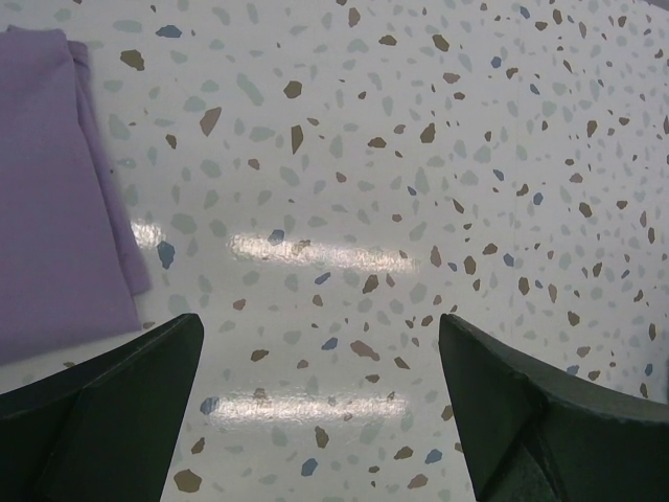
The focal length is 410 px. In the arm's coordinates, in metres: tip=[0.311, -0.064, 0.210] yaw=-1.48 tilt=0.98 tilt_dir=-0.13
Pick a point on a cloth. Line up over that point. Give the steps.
Cloth: at (73, 269)
Spot straight below the gripper: (253, 308)
Offset right in the image ≈ -0.126 m
Offset up in the image ≈ 0.029 m
Image right, in the arm's axes = (cos(yaw), sin(yaw)) = (cos(-1.48), sin(-1.48)) = (0.091, -0.996)
Image up, in the arm's axes = (-sin(yaw), cos(yaw)) = (0.996, 0.091)
Move = offset right * image right + offset up * image up = -0.126 * (0.091, -0.996) + 0.029 * (0.996, 0.091) = (0.017, 0.128) m
Goal = tip + move = (0.311, -0.064) + (0.017, 0.128) = (0.328, 0.064) m
Length of the move = sqrt(0.017^2 + 0.128^2) = 0.129 m
Lined up to begin with (within 0.02 m)? 0.129 >= 0.02, so no
